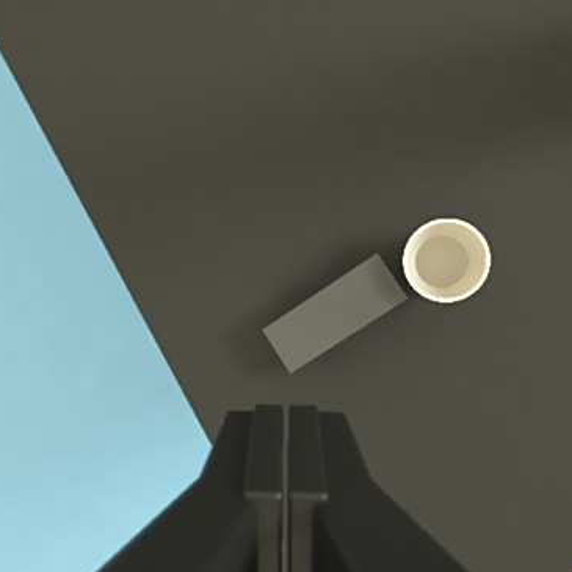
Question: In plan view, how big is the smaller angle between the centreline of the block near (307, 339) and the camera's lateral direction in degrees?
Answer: 34

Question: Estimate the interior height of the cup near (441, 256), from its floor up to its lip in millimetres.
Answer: 42

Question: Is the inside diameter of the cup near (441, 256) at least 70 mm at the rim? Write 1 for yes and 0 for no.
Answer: 0

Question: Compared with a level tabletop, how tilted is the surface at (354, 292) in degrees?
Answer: 0

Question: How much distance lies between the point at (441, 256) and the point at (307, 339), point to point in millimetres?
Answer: 102

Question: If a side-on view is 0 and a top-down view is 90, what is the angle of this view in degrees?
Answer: 79

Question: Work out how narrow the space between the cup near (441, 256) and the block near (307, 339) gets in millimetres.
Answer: 8

